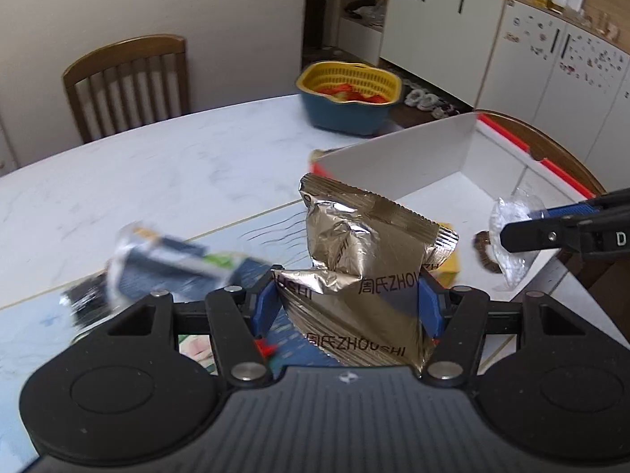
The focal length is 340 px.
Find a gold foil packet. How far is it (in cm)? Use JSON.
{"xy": [354, 305], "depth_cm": 12.3}
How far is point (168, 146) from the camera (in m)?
0.49
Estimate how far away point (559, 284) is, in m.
0.36
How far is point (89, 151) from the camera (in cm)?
45.4
